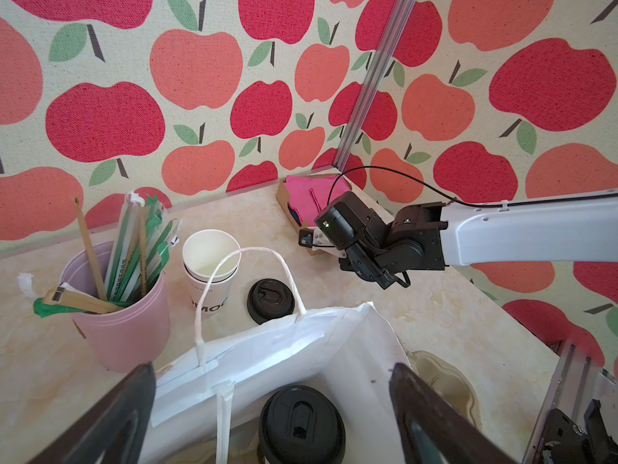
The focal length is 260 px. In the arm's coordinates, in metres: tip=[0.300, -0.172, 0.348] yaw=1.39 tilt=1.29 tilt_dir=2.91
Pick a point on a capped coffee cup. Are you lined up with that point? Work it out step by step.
Capped coffee cup: pixel (301, 425)
Where the gripper would land if lowered vertically: below the picture
Gap right in the picture: about 0.069 m
Gap up in the picture: about 0.030 m
Picture right, in the arm's axes = (cos(yaw), sin(yaw)) = (cos(1.39), sin(1.39)) = (0.180, 0.984)
Picture up, in the arm's axes = (-sin(yaw), cos(yaw)) = (-0.984, 0.180)
Move = gap right * picture right + gap up * picture up = 0.069 * (0.180, 0.984) + 0.030 * (-0.984, 0.180) = (-0.017, 0.073) m
Goal = tip + move = (0.300, -0.172) + (-0.017, 0.073) = (0.283, -0.099) m
Length of the move = sqrt((-0.017)^2 + 0.073^2) = 0.075 m
Lined up (within 0.02 m)? 0.075 >= 0.02, so no
